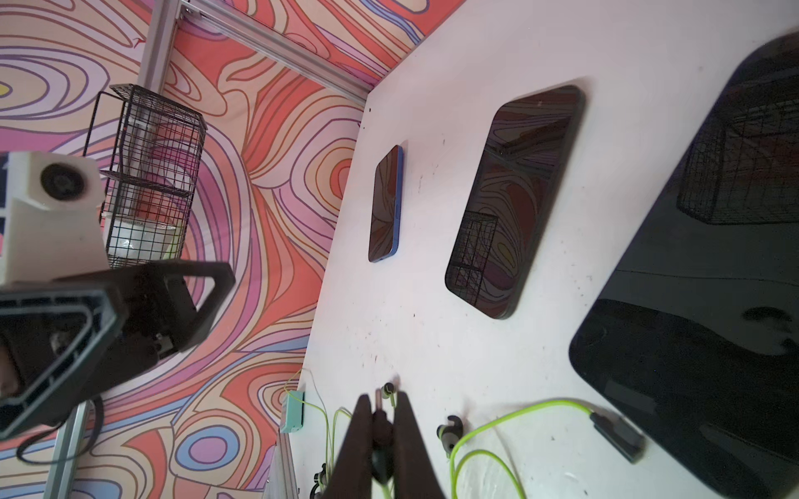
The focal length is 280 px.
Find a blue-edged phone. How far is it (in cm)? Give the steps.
Position in the image: (384, 234)
Edges: (382, 258), (391, 149)
Size in pixels = √((391 - 382)² + (258 - 149)²) = 109 px
Real size ≈ 15.2 cm
Depth = focal length × real size / size in pixels = 280 × 15.2 / 109 = 39.0 cm
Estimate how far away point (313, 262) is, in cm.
65.7
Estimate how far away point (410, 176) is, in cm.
36.2
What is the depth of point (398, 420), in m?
0.078
